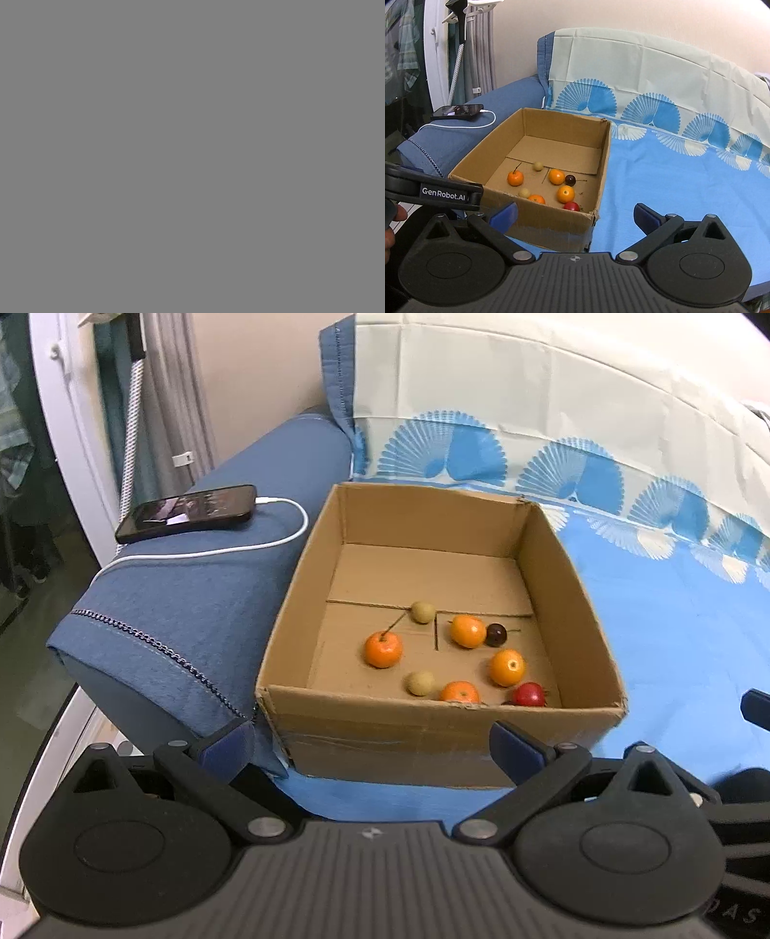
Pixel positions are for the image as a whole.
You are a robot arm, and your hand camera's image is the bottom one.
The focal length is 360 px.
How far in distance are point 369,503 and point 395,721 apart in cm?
33.9

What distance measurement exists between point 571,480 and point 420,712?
692 mm

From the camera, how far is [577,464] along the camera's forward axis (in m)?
0.64

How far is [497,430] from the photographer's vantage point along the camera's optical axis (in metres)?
0.64

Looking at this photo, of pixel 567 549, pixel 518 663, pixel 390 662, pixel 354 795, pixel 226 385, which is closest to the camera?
pixel 354 795

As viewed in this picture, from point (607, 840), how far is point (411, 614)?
15.32 inches

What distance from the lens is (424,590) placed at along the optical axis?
46.8 cm

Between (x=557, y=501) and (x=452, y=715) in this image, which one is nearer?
(x=452, y=715)

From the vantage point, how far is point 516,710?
22.6 centimetres

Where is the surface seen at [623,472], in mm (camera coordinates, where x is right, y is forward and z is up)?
(543, 628, 349)

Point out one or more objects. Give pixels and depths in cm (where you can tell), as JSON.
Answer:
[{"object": "open cardboard box", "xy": [433, 728], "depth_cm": 24.5}, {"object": "red fruit", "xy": [529, 696], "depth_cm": 32.1}, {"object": "phone", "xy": [188, 511], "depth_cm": 33.0}, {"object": "dark cherry", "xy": [495, 636], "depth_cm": 39.0}, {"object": "white charging cable", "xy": [267, 545]}, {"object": "blue sofa armrest", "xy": [191, 612], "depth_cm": 26.6}]

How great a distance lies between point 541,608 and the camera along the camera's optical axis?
422 mm

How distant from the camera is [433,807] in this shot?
11.91 inches

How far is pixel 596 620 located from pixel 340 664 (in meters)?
0.26

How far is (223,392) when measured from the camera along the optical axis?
2.611ft

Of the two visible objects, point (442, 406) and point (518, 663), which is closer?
point (518, 663)

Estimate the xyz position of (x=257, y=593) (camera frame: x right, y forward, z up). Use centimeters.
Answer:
(-12.2, 32.9, 3.2)

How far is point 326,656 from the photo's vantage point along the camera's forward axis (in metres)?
0.39
